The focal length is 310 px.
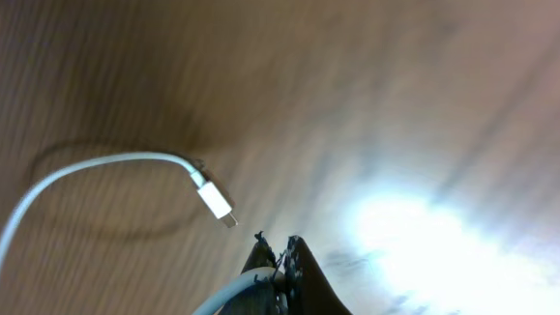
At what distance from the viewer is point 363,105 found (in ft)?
0.487

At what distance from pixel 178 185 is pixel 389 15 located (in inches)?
4.92

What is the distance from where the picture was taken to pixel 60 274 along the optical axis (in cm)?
15.3

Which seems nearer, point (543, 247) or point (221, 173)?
point (221, 173)

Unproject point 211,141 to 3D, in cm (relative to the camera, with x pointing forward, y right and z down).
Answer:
(14.6, -3.2, -0.7)

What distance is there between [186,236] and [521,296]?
184mm

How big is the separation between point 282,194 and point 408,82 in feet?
0.262

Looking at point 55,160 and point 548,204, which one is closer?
point 55,160

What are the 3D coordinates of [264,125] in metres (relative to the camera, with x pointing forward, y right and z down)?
(0.146, -0.007, -0.015)

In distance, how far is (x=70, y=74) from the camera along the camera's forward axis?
0.135 meters

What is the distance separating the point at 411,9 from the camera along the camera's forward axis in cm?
14.2

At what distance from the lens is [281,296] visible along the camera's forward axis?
6.5 cm

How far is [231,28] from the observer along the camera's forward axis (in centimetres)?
13.7

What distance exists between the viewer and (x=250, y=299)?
6.3 cm

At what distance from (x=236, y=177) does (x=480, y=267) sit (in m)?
0.139

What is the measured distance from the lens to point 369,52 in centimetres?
14.4

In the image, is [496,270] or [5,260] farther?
[496,270]

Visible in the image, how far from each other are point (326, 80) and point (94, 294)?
156mm

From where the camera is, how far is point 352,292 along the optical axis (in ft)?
0.548

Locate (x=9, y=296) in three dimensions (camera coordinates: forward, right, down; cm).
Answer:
(15.3, -13.5, 6.9)

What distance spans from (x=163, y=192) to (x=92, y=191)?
3.4cm
